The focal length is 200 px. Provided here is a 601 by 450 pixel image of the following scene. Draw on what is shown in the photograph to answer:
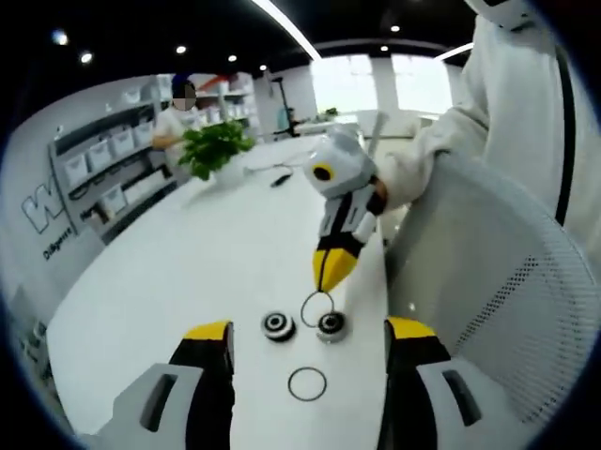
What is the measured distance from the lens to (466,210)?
0.556 feet

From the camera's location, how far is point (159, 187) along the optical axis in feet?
6.270

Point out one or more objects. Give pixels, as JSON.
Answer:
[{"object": "loose ring", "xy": [306, 384]}]

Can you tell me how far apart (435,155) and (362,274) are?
0.217 m

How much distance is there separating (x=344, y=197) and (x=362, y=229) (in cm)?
6.7

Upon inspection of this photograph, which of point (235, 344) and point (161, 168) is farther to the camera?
point (161, 168)

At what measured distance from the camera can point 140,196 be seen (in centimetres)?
174.1

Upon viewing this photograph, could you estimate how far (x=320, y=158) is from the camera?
222mm

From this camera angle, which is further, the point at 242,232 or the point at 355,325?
the point at 242,232

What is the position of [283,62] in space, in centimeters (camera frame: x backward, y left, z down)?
(-377.4, 57.4, -437.9)

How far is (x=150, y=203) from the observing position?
6.780 ft

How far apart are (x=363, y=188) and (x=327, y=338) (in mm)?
188

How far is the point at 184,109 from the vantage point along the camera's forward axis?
3.842 ft

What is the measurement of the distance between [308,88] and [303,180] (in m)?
4.933

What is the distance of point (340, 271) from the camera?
205 millimetres

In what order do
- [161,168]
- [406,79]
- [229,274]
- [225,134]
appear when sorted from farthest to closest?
1. [406,79]
2. [161,168]
3. [225,134]
4. [229,274]

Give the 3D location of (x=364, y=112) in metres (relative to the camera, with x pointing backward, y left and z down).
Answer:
(-4.225, -1.505, -2.964)

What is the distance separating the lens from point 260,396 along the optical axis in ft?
0.548
